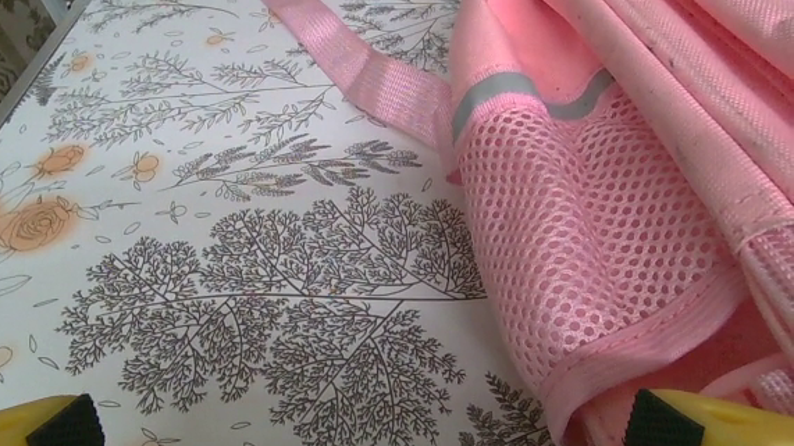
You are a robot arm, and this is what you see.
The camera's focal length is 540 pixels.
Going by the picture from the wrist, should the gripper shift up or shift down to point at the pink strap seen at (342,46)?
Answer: up
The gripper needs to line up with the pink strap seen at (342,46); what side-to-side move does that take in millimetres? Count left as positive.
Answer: 9
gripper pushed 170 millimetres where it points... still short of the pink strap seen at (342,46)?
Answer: Yes
